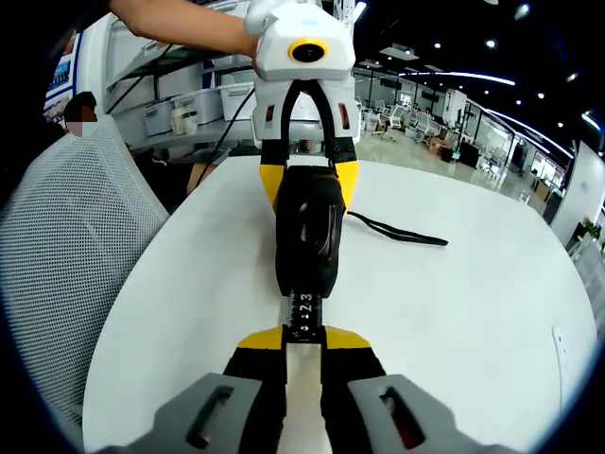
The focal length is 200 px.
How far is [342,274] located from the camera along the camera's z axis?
0.183 meters

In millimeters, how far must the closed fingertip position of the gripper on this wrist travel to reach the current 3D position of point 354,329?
40

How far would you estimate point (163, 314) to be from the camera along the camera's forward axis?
0.134 metres

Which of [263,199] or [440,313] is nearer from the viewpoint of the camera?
[440,313]

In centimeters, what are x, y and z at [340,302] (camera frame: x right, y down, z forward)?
(2.9, 5.7, 16.1)

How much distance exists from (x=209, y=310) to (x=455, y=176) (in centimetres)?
378.6

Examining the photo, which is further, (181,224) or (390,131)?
(390,131)

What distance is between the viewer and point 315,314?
0.404 ft

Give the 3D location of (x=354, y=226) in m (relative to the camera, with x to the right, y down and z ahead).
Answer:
(0.058, -0.009, 0.238)

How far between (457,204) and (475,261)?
0.163 metres

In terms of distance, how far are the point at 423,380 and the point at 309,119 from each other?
1.124 metres

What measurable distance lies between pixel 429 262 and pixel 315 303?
15.2cm

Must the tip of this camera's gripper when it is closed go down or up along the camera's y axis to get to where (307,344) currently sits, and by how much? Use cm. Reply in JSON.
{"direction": "down", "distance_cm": 1.9}

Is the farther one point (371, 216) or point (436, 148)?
point (436, 148)

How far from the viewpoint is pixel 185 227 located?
224 mm

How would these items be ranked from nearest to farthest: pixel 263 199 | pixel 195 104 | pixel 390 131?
pixel 263 199 < pixel 195 104 < pixel 390 131

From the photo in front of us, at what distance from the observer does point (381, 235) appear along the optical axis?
0.750 feet

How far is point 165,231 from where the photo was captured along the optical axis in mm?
217

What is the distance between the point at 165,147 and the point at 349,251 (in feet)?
3.738

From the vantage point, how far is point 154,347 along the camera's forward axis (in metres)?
0.109

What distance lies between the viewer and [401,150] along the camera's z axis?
3.229 m

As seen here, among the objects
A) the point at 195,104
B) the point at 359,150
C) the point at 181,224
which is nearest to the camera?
the point at 181,224

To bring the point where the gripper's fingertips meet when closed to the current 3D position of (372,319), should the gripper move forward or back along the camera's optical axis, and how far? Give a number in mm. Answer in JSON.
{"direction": "forward", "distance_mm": 22}

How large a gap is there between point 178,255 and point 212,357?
12.2 cm

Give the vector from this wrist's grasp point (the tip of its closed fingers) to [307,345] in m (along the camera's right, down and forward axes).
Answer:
(-0.003, 0.020, 0.005)

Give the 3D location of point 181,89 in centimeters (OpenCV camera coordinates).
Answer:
(-128.1, -148.3, 135.2)

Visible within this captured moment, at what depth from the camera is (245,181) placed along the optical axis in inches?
12.63
